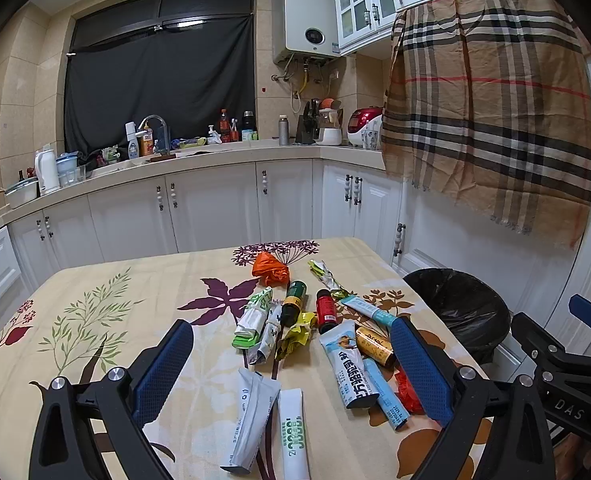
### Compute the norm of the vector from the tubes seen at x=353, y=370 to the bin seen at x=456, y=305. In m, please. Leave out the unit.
0.477

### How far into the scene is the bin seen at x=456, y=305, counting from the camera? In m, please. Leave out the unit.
0.500

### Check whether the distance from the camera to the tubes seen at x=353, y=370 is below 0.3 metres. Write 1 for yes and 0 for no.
1

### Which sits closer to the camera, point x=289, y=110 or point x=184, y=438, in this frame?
point x=184, y=438

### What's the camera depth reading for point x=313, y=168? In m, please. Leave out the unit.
1.220

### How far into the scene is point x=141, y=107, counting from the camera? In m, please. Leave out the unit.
1.238

